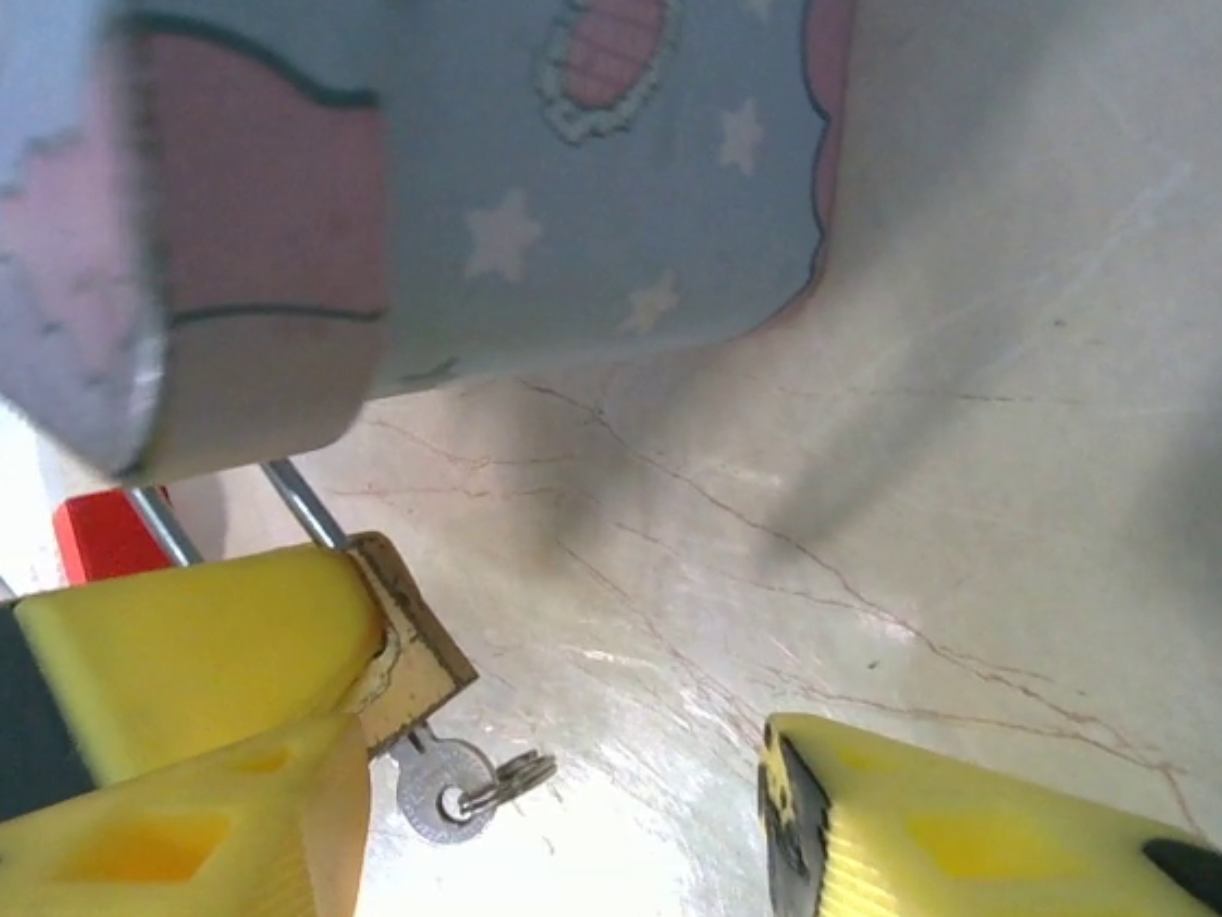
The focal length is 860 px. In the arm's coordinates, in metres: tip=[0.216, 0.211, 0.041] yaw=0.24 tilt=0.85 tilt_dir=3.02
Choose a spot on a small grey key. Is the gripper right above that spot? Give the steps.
Small grey key: pixel (445, 793)
Spot straight below the gripper: (741, 661)
Error right in the image ≈ -0.027 m
Error up in the image ≈ -0.018 m
Image right, in the arm's axes = (cos(yaw), sin(yaw)) = (cos(0.24), sin(0.24)) = (0.971, 0.238)
Image up, in the arm's axes = (-sin(yaw), cos(yaw)) = (-0.238, 0.971)
Move = error right × image right + error up × image up = -0.027 × (0.971, 0.238) + (-0.018) × (-0.238, 0.971) = (-0.022, -0.024) m
Goal = tip + move = (0.216, 0.211) + (-0.022, -0.024) = (0.194, 0.187) m
Distance to move = √((-0.022)² + (-0.024)²) = 0.033 m
Lined up (within 0.02 m)? 0.033 ≥ 0.02, so no
